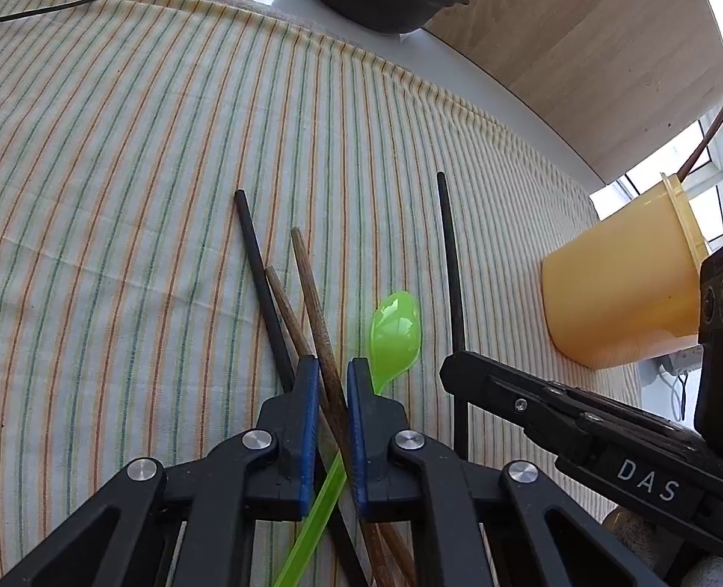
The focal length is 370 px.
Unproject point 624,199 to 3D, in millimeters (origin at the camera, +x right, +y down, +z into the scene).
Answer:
(689, -228, 762)

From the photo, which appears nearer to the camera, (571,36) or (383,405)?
(383,405)

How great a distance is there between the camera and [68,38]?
0.385 feet

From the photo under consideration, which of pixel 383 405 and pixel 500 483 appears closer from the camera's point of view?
pixel 500 483

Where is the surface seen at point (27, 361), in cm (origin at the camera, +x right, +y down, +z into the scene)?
(-11.0, 2.5, 8.5)

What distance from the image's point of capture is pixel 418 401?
0.173m

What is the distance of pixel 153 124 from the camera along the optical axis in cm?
13.8

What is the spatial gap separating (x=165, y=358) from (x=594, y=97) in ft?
2.179

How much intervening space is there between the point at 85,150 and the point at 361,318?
0.146m

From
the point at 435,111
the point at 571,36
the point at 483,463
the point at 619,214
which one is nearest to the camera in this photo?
the point at 483,463

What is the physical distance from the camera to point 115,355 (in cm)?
10.6

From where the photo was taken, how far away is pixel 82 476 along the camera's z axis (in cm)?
8.5

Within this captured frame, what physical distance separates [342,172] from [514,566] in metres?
0.189

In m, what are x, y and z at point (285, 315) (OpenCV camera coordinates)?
(-0.031, 0.009, 0.148)

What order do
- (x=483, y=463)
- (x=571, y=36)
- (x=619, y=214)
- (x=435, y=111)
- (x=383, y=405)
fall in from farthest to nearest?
(x=571, y=36), (x=435, y=111), (x=619, y=214), (x=483, y=463), (x=383, y=405)

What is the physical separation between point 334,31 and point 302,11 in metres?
0.034

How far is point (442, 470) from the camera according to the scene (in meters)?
0.071

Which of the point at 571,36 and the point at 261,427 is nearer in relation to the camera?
the point at 261,427

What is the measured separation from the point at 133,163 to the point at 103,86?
0.053m

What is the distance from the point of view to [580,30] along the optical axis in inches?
13.92

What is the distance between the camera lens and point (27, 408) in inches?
3.16

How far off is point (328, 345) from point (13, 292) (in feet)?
0.400

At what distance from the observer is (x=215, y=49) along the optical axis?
0.173 metres
